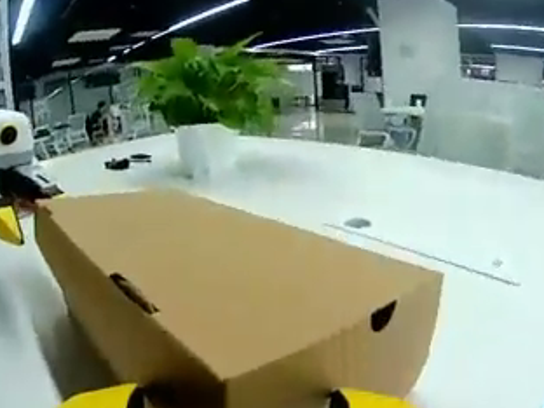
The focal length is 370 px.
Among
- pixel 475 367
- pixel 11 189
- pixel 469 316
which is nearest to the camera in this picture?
pixel 475 367

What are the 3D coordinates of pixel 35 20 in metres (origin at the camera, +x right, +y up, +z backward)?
(-3.101, 2.613, -3.778)

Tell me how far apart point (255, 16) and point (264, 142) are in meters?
4.589

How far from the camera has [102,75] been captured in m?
5.091

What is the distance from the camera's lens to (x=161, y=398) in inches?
4.42

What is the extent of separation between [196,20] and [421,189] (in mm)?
5348

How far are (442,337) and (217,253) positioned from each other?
0.677 ft

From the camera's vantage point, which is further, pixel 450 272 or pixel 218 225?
pixel 450 272

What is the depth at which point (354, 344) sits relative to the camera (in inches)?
4.92

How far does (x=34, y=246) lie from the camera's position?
1.600ft

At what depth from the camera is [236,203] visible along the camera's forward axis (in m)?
0.648

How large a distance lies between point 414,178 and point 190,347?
2.456ft

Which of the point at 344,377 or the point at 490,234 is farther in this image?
the point at 490,234

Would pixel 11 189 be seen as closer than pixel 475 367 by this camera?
No

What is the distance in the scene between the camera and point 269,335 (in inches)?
4.40

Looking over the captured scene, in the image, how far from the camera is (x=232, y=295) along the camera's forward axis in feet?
0.458

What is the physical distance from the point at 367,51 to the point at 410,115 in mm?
2499

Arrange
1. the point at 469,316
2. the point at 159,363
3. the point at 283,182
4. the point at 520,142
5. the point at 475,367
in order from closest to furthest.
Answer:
the point at 159,363 < the point at 475,367 < the point at 469,316 < the point at 283,182 < the point at 520,142

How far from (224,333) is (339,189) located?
0.606 metres

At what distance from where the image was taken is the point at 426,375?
22.8 cm

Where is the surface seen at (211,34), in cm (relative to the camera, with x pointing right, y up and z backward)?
(-87.9, 271.3, -532.9)

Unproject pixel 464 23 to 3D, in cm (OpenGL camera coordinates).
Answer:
(302.0, 275.8, -456.3)

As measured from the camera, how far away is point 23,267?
0.417 meters
